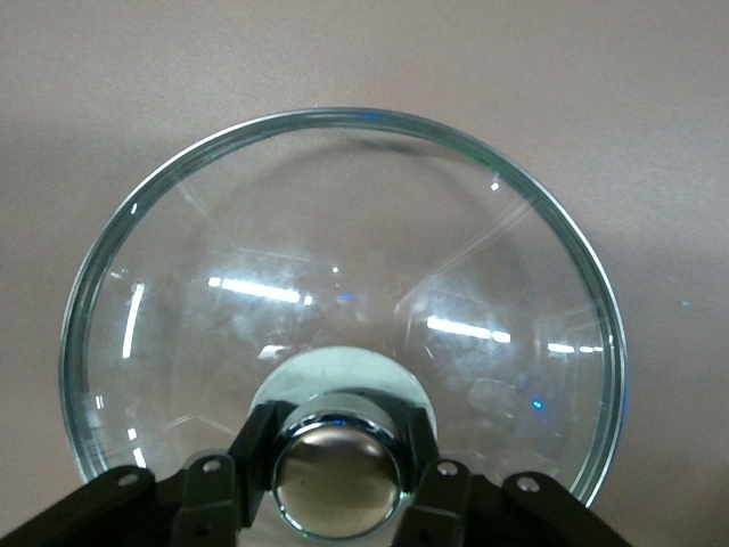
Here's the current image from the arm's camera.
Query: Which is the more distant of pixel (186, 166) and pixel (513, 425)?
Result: pixel (513, 425)
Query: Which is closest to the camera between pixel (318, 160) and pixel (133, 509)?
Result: pixel (133, 509)
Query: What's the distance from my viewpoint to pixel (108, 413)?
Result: 8.8 in
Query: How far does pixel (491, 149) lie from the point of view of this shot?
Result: 7.3 in
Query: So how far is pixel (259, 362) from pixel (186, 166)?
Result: 4.0 in
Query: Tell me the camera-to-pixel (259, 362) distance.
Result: 8.9 in
